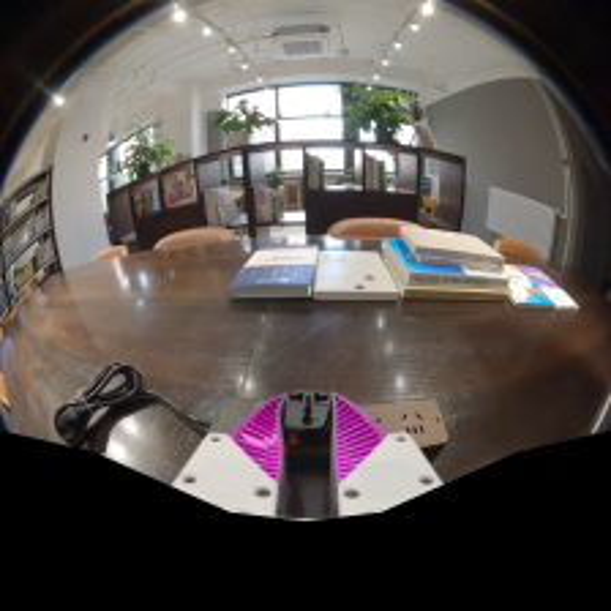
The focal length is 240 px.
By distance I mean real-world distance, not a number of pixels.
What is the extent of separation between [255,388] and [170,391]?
0.11 meters

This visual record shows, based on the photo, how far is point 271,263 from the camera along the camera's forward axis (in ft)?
1.69

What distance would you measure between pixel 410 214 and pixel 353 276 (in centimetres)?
125.6

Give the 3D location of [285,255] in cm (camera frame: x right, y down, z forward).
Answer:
(-4.9, -11.7, 55.2)

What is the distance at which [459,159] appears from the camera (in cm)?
120.2

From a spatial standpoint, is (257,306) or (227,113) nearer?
(257,306)

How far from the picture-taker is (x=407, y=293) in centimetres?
41.4

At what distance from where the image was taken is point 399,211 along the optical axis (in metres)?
1.42

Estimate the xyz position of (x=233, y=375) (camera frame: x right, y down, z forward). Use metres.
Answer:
(-0.092, 0.088, 0.283)

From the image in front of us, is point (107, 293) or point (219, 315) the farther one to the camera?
point (107, 293)

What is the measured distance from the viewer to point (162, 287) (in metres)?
0.51

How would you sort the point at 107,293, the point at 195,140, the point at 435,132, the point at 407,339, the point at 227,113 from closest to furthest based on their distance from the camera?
1. the point at 407,339
2. the point at 107,293
3. the point at 227,113
4. the point at 435,132
5. the point at 195,140

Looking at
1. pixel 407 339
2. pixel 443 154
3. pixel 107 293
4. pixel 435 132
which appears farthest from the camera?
pixel 435 132

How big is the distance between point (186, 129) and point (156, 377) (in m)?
6.59

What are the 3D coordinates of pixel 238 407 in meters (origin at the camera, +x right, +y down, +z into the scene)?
(-0.064, 0.098, 0.206)

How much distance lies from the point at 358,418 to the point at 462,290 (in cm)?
41.0

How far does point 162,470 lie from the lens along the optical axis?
0.16m

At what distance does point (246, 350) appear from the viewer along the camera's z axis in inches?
12.66

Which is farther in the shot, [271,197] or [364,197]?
[271,197]

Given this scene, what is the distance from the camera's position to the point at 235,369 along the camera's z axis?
0.953 ft

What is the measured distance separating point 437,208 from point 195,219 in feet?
6.77

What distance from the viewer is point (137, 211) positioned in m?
1.62

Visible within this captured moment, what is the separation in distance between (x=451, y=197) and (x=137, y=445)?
2.15 m
